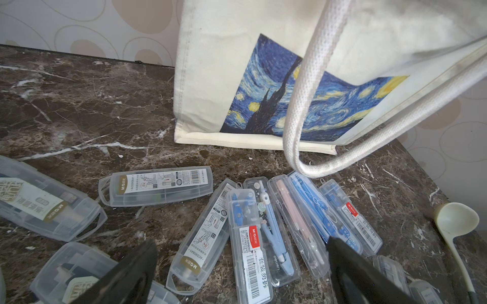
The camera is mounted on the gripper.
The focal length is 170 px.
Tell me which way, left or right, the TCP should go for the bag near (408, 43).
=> right
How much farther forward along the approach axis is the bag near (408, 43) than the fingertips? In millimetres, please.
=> 107
